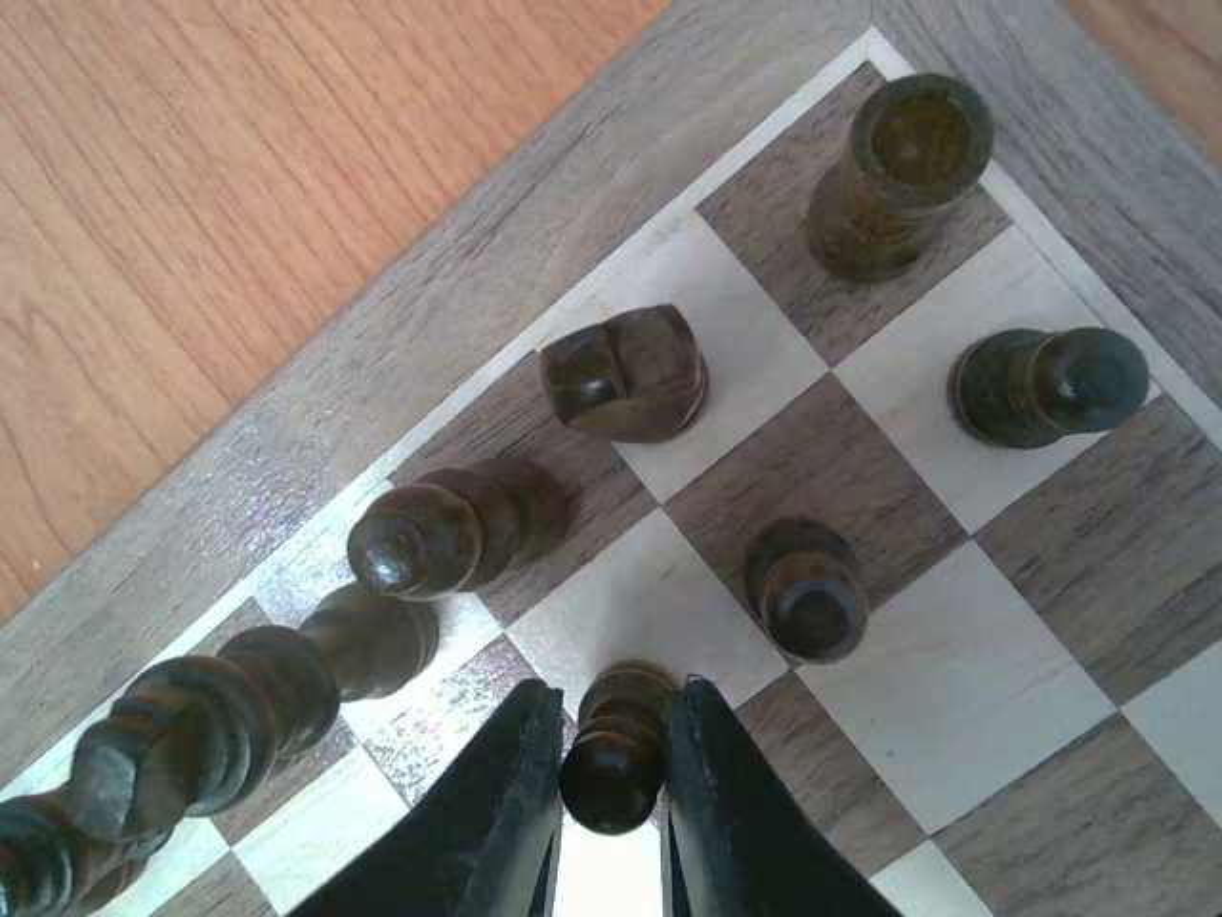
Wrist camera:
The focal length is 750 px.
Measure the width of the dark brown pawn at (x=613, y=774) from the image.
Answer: 1.0 centimetres
